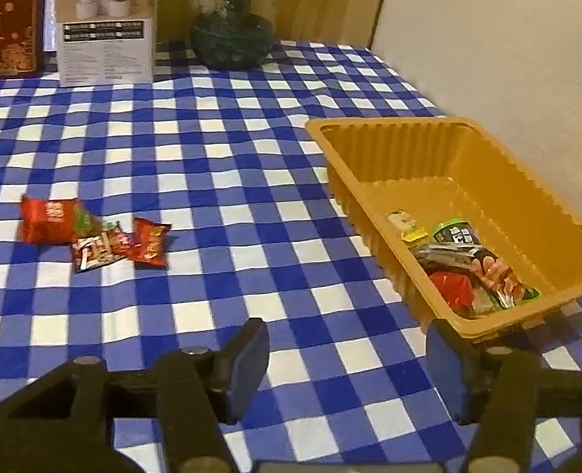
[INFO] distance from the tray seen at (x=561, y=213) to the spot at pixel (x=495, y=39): 0.28m.
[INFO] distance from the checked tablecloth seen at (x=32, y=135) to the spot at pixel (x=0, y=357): 0.30m.
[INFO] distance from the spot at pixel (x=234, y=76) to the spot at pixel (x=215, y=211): 0.30m.
